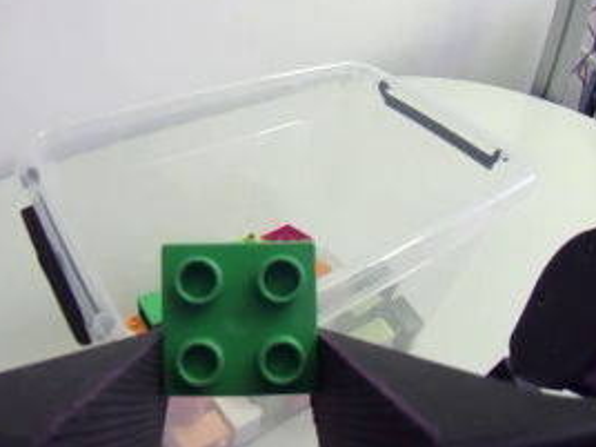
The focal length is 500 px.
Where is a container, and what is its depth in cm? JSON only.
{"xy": [414, 210], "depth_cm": 38.7}
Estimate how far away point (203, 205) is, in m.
0.377
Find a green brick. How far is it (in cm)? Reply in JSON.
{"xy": [243, 316], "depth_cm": 9.7}
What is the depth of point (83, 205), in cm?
31.8
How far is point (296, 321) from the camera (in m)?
0.097
